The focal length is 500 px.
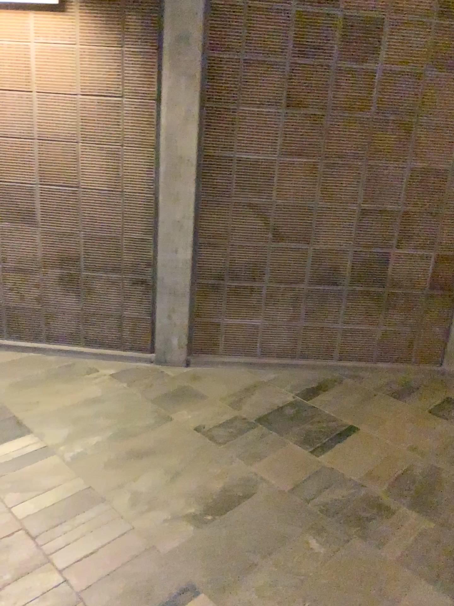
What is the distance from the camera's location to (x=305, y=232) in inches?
119

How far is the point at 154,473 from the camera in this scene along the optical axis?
2.17 m

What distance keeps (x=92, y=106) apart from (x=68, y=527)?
7.05 feet

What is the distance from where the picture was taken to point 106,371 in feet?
10.1

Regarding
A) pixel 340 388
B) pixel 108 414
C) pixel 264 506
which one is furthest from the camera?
pixel 340 388

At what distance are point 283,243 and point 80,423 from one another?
5.01 feet

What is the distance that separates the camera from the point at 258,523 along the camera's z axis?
1.93 m

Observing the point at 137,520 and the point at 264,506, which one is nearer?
the point at 137,520

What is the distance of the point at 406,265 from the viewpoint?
3115 millimetres

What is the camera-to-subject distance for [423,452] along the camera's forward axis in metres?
2.48

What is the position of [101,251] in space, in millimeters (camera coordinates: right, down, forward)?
(-755, -275, 3053)

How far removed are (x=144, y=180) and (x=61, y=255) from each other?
27.7 inches

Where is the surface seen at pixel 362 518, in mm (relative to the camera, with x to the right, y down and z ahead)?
(540, 883, 2002)

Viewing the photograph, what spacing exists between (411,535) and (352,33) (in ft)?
8.05

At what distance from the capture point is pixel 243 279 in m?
3.09

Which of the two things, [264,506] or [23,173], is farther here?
[23,173]

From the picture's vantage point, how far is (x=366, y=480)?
88.1 inches

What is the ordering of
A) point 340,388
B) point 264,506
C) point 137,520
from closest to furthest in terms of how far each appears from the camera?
point 137,520 < point 264,506 < point 340,388

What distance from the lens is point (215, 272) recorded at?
3074mm

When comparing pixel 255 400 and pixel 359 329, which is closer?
pixel 255 400

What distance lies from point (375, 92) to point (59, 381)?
243 cm

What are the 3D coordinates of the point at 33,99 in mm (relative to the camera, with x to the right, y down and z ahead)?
(-1087, -1108, 2834)

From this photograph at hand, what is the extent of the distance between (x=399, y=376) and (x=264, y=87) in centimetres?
197
